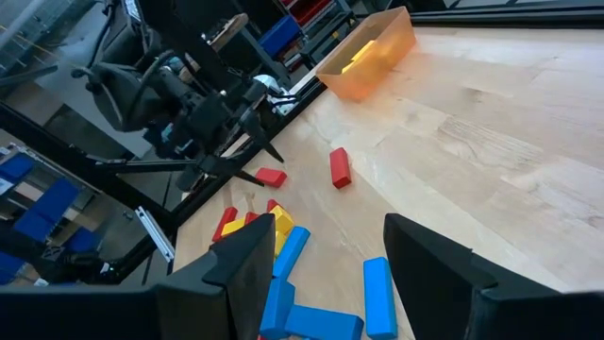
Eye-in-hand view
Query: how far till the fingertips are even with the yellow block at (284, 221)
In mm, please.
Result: 310 mm
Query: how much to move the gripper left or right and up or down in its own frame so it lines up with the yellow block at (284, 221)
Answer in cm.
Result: 4.0 cm left and 17.7 cm down
